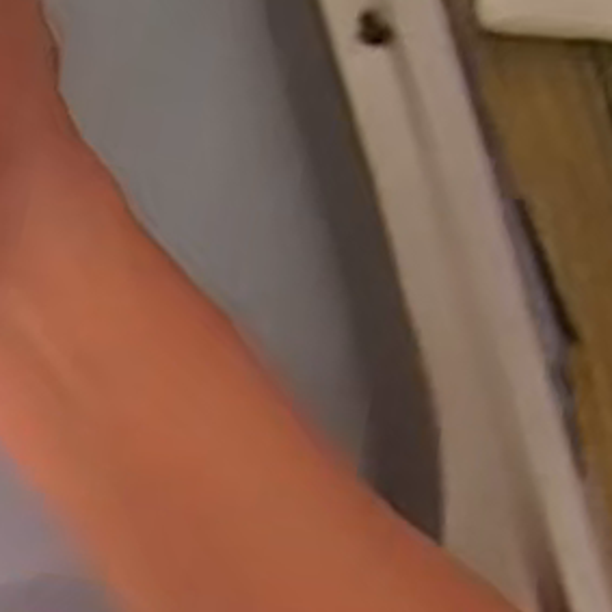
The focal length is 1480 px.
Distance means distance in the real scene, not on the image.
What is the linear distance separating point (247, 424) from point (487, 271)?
0.073 metres

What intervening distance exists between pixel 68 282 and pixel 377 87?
89 millimetres

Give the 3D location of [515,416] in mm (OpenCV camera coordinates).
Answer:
(49, 26, 347)

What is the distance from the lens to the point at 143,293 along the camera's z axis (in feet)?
1.046

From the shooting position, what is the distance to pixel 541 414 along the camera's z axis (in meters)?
0.347

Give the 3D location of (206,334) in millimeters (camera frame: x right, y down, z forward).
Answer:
(-21, 6, 318)

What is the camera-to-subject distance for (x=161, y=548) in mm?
309

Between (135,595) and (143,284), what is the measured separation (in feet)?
0.219

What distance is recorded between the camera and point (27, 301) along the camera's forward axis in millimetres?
316

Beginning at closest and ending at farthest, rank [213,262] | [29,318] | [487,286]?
1. [29,318]
2. [487,286]
3. [213,262]

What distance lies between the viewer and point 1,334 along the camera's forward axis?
31.6 cm

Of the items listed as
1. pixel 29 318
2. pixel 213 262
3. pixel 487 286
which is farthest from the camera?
pixel 213 262

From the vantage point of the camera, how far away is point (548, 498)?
345 millimetres

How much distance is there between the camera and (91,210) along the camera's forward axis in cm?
32.5

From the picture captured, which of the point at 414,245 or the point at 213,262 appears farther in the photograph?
the point at 213,262

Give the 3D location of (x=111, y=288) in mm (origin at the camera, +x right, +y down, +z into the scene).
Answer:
(-42, -4, 318)

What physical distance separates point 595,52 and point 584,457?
0.096 meters

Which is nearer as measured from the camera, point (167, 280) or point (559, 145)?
point (167, 280)

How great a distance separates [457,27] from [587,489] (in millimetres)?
113

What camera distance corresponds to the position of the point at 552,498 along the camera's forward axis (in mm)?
345

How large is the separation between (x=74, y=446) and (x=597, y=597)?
127 mm

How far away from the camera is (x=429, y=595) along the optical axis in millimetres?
302

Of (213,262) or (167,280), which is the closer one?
(167,280)
